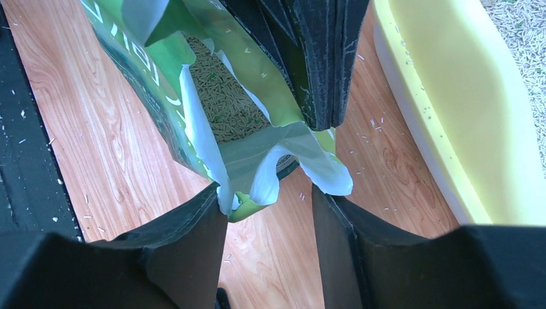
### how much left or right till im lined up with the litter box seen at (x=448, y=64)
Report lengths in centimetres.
Just about 13.7 centimetres to the right.

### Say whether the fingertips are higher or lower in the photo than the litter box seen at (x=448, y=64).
In the photo, the fingertips appear lower than the litter box seen at (x=448, y=64).

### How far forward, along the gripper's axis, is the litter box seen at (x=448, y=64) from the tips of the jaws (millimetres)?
99 millimetres ahead.

